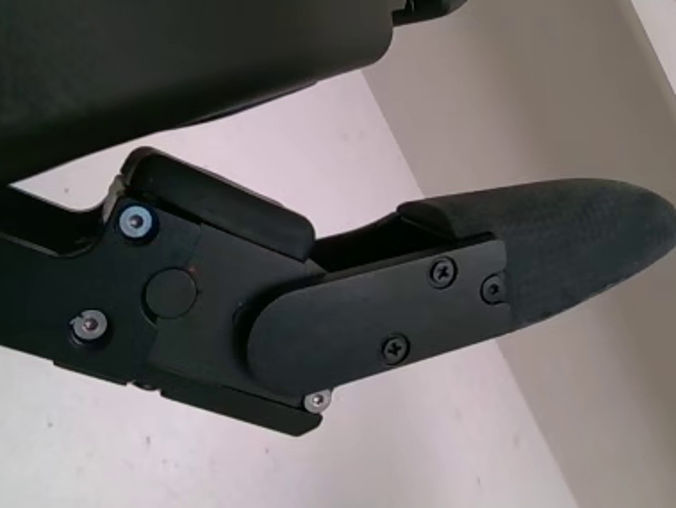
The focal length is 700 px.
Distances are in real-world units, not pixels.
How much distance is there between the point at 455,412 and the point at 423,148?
0.617 feet

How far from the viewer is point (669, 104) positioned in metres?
0.43

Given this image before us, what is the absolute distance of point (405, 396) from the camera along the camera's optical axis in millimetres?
354

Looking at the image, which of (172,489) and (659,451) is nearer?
(172,489)

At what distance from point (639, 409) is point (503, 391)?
0.381 ft

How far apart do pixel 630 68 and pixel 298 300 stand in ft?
1.38

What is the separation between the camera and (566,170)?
1.529 feet

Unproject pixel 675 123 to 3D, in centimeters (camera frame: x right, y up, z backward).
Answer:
(21.2, 8.2, -43.5)

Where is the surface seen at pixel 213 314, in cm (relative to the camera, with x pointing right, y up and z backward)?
(-1.4, -0.7, -7.9)

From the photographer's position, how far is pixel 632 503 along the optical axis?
51.4 centimetres

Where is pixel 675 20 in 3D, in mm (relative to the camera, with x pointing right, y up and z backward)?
(194, 134, -394)

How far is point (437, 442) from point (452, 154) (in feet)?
0.68

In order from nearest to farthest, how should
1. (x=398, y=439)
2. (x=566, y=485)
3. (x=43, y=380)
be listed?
(x=43, y=380), (x=398, y=439), (x=566, y=485)

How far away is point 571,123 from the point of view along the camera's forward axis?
0.46 metres

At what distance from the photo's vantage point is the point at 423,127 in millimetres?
483

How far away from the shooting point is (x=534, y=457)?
44.9cm

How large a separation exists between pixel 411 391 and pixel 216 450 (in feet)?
0.45

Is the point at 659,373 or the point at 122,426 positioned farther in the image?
the point at 659,373

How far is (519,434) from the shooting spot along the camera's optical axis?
44.6cm

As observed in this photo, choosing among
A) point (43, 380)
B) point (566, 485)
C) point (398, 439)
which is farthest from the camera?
point (566, 485)

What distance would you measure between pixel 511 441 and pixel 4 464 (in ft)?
1.03

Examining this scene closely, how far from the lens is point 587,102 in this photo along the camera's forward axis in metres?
0.45

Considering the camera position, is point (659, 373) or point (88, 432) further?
point (659, 373)
